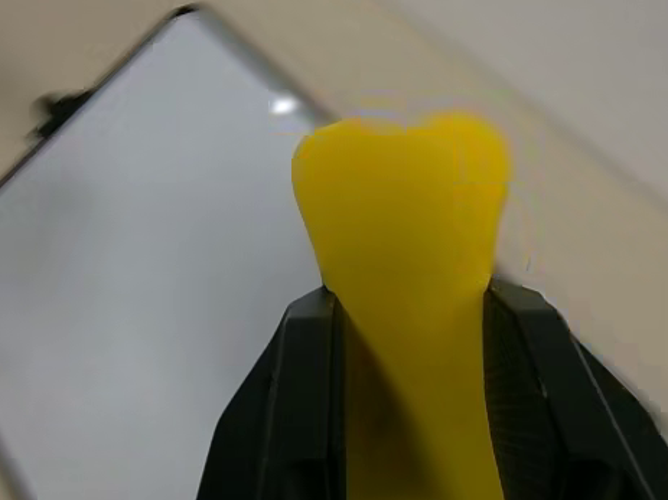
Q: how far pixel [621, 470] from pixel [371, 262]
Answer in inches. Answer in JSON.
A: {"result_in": 1.7}
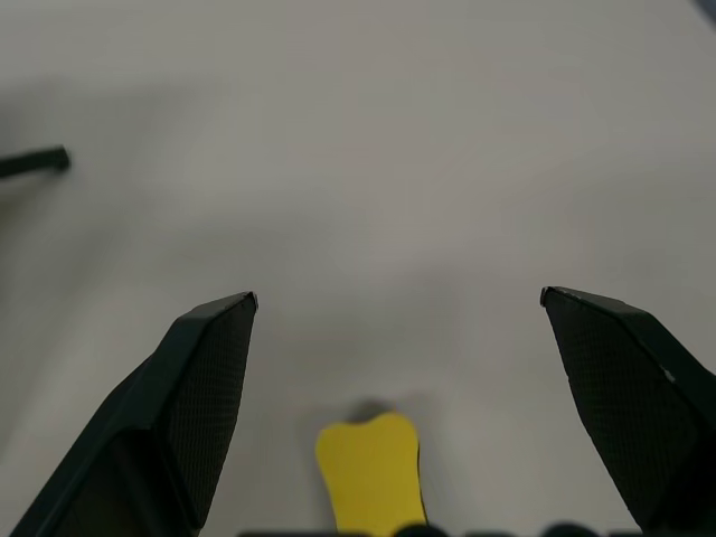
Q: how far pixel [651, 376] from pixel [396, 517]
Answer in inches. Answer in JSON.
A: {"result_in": 3.9}
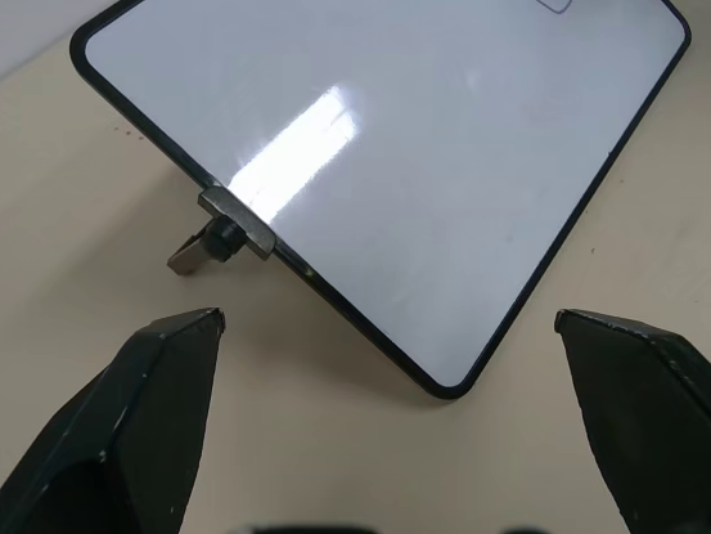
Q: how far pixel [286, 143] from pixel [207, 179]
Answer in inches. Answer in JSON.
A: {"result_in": 1.3}
